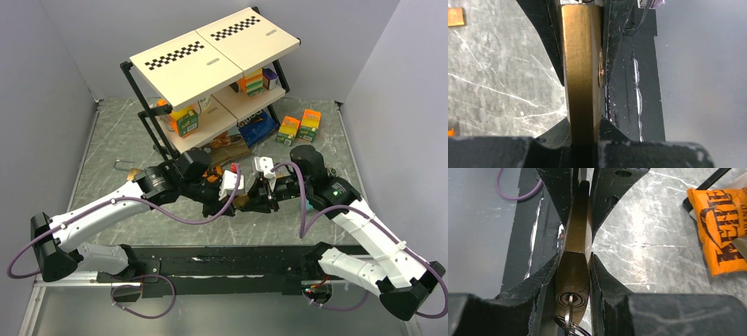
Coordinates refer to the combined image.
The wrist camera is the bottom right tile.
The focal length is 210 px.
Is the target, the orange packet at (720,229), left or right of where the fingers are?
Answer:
Right
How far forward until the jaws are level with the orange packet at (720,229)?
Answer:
156 millimetres
